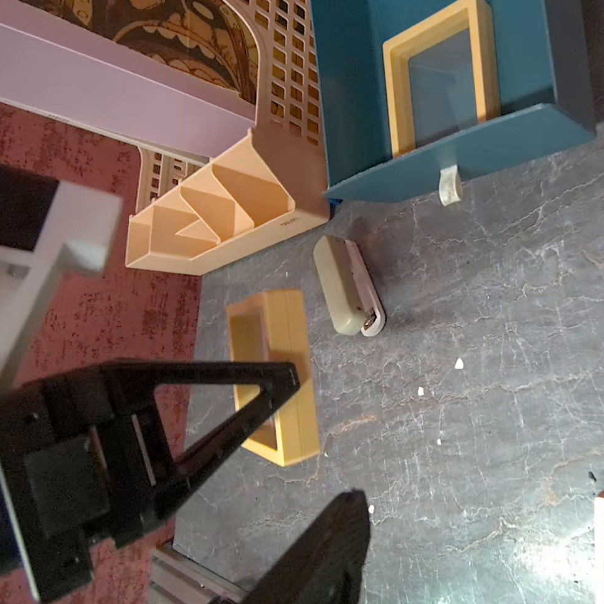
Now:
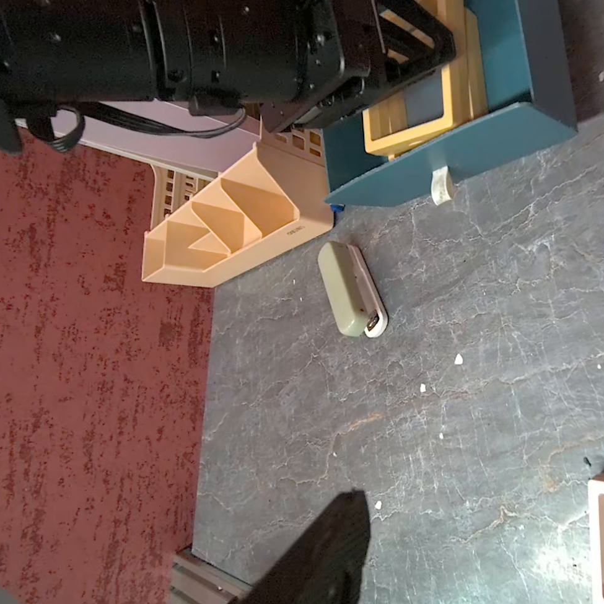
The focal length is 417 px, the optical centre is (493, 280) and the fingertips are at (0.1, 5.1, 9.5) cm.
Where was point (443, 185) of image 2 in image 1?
[452, 185]
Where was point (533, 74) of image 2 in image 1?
[557, 74]
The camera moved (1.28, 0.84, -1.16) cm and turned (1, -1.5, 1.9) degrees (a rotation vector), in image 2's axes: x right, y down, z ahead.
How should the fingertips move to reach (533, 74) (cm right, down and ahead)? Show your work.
Match in image 1: (557, 74)
Lens distortion: small
Without the rotation = (557, 74) rotated by (-1, 1.5, -1.9) degrees = (561, 80)
Shift in x = 561 - 533 = 28 px
Pixels from centre = 561 - 493 = 68 px
Depth = (focal length * move right - pixels from centre * move ahead) / shift = (417 * 1.28 - 68 * (-1.16)) / 28 = (533.76 - (-78.88)) / 28 = 612.64 / 28 = 21.9 cm
Right of the camera ~ 2.1 cm
Down from the camera ~ -10.1 cm
From the fingertips = (right, down, depth) - fingertips = (2.1, -10.1, 21.9) - (0.1, 5.1, 9.5) = (2.0, -15.2, 12.4) cm
Between the fingers? no
